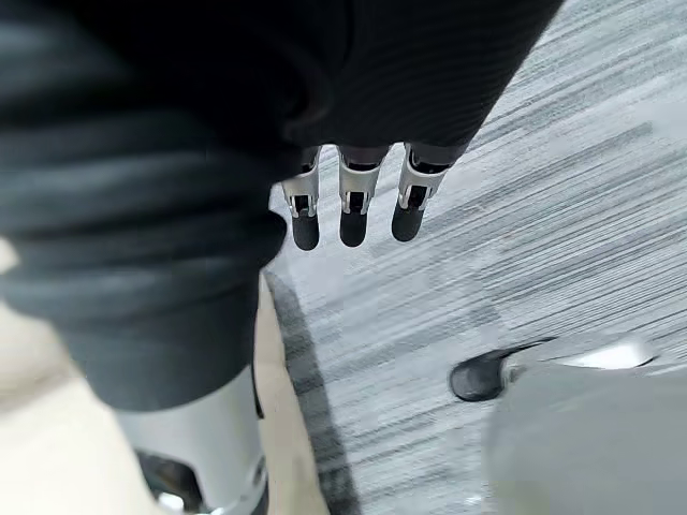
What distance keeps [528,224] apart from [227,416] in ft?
2.018

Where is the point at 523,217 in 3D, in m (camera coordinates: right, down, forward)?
(0.326, -0.094, 0.562)

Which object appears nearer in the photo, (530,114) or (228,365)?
(228,365)

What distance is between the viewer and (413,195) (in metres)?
0.147

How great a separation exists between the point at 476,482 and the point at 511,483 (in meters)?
0.358

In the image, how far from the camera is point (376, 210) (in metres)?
0.658

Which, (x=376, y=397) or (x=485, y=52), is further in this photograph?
(x=376, y=397)

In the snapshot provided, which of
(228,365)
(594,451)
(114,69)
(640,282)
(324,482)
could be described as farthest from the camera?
(324,482)

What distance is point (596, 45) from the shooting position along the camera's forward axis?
590mm

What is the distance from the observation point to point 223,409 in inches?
2.52

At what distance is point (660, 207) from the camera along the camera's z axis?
19.64 inches

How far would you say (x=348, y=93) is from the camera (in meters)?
0.062

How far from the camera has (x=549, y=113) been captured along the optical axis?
1.935ft

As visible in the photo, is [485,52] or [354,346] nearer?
[485,52]

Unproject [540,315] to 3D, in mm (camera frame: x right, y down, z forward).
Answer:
(328, 71, 519)

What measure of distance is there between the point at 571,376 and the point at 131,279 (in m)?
0.292

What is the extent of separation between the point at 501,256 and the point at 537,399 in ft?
1.189

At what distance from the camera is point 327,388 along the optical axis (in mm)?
607

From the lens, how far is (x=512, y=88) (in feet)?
2.051

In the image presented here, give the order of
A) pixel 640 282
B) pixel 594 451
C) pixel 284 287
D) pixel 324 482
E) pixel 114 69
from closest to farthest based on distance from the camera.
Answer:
pixel 114 69 → pixel 594 451 → pixel 640 282 → pixel 324 482 → pixel 284 287

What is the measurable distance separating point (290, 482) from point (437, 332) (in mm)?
323

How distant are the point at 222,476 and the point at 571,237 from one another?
626mm

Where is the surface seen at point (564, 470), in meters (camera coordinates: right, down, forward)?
(0.133, 0.116, 0.187)
